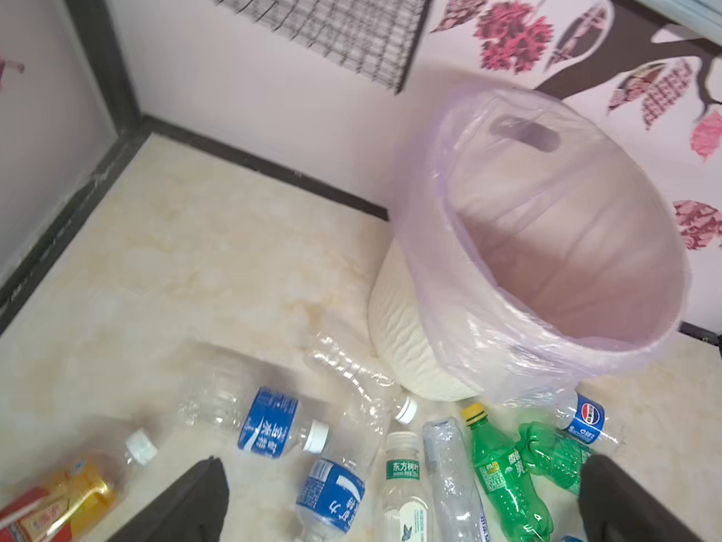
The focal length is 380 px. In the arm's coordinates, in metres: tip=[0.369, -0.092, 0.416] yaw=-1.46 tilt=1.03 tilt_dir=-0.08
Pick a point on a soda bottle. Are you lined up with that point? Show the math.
Soda bottle: at (526, 522)
Spot straight below the gripper: (287, 502)
Gap right in the image ≈ 0.272 m
Gap up in the image ≈ -0.021 m
Image right, in the arm's axes = (cos(yaw), sin(yaw)) = (cos(-1.46), sin(-1.46)) = (0.111, -0.994)
Image up, in the arm's axes = (-sin(yaw), cos(yaw)) = (0.994, 0.111)
Move = gap right × image right + gap up × image up = 0.272 × (0.111, -0.994) + (-0.021) × (0.994, 0.111) = (0.009, -0.273) m
Target = tip + move = (0.369, -0.092) + (0.009, -0.273) = (0.378, -0.365) m
Distance to move = √(0.009² + (-0.273)²) = 0.273 m
Lined up (within 0.02 m)? 0.273 ≥ 0.02, so no
